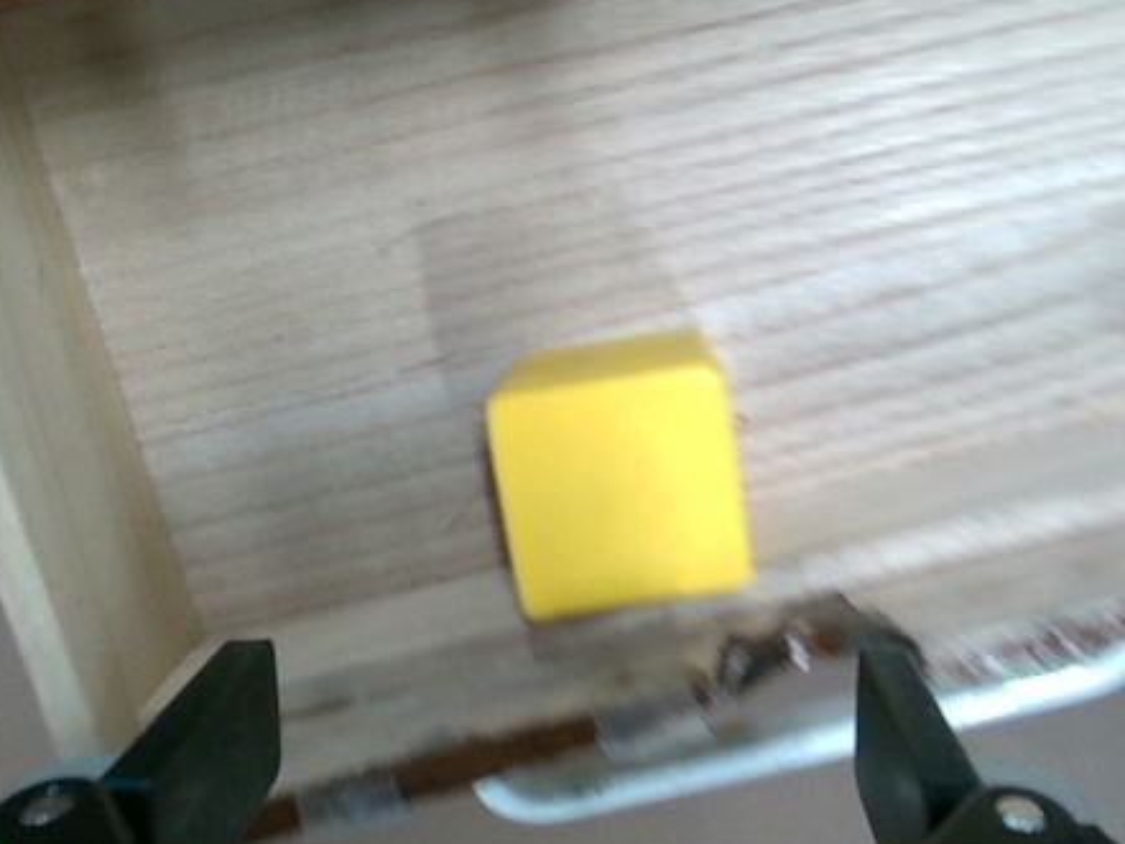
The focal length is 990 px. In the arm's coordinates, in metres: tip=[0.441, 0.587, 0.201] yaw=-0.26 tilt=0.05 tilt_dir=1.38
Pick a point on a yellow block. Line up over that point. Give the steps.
Yellow block: pixel (610, 437)
Where the gripper would land: (588, 586)
Gap right in the picture ≈ 0.005 m
Gap up in the picture ≈ 0.031 m
Picture right, in the arm's axes = (cos(yaw), sin(yaw)) = (cos(-0.26), sin(-0.26)) = (0.966, -0.257)
Picture up, in the arm's axes = (-sin(yaw), cos(yaw)) = (0.257, 0.966)
Move = gap right * picture right + gap up * picture up = 0.005 * (0.966, -0.257) + 0.031 * (0.257, 0.966) = (0.013, 0.029) m
Goal = tip + move = (0.441, 0.587) + (0.013, 0.029) = (0.454, 0.616) m
Length of the move = sqrt(0.013^2 + 0.029^2) = 0.032 m
Lined up before the move (within 0.02 m)? 0.032 >= 0.02, so no
